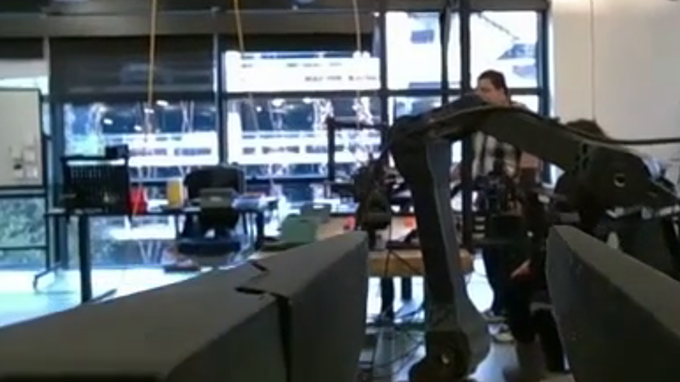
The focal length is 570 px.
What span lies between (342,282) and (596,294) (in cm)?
3.7

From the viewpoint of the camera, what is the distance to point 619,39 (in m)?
4.339

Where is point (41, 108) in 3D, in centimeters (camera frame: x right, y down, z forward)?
(-231.9, -65.7, 469.6)

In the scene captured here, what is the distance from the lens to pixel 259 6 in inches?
186.93

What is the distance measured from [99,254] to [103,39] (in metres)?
1.730

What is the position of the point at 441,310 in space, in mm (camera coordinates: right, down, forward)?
(124, 145, 692)

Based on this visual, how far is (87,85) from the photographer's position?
189.27 inches

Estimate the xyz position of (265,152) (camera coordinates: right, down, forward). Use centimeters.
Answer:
(-59.7, -32.2, 475.6)

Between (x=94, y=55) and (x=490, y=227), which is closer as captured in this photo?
(x=490, y=227)

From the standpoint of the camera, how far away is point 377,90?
4.708 m

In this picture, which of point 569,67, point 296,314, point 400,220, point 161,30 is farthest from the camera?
point 161,30

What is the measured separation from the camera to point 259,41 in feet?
15.666

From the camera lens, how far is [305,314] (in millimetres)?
74

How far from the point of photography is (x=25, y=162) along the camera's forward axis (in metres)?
4.643

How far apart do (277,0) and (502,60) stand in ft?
6.428

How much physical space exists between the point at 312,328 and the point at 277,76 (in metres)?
4.808

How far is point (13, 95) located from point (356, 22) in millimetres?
2736

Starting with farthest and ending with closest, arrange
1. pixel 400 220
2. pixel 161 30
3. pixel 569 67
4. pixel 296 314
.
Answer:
pixel 161 30, pixel 569 67, pixel 400 220, pixel 296 314

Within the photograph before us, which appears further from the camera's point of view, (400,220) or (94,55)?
(94,55)

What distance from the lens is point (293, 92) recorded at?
15.580 feet

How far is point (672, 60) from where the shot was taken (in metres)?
4.270

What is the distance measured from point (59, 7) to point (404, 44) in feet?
9.276

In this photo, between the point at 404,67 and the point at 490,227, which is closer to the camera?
the point at 490,227
